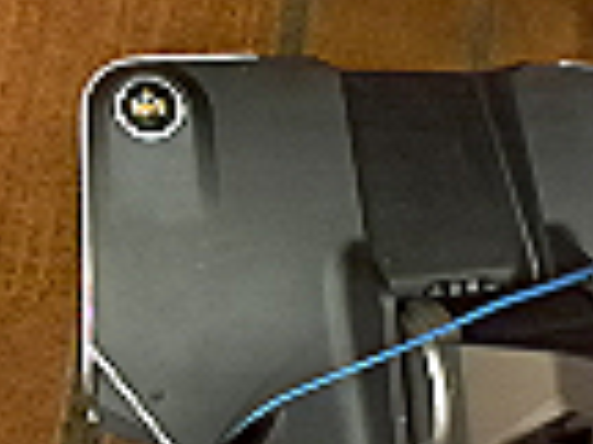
For this image, determine the depth of the surface at 282,331.
=> 40.3 centimeters.
For this image, determine the depth of the surface at 343,441.
=> 38.7 centimeters.
For this image, determine the depth of the surface at 118,408.
=> 39.0 centimeters.
For this image, determine the depth of the surface at 101,112.
=> 42.6 centimeters.
